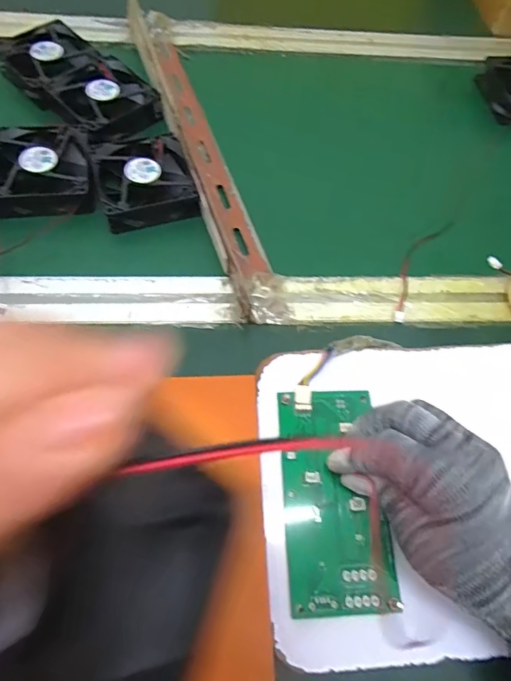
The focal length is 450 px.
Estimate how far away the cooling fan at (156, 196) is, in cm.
40.1
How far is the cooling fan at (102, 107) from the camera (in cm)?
43.7
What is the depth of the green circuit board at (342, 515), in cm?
28.7
